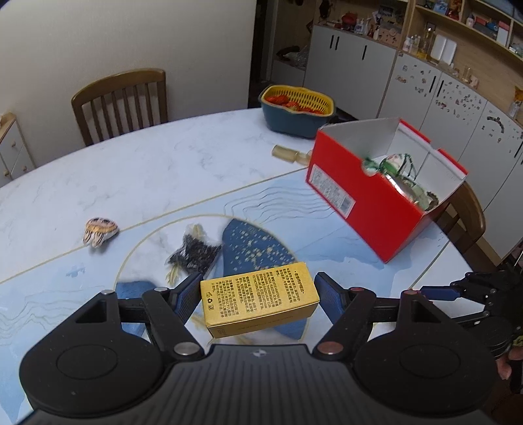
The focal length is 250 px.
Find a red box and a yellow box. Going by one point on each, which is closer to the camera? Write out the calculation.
Red box: at (384, 217), depth ≈ 30.4 cm
Yellow box: at (244, 303), depth ≈ 12.9 cm
Depths: 12.9 < 30.4
Closer: yellow box
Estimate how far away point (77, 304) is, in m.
0.237
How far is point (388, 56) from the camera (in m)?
1.463
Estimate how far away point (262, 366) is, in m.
0.054
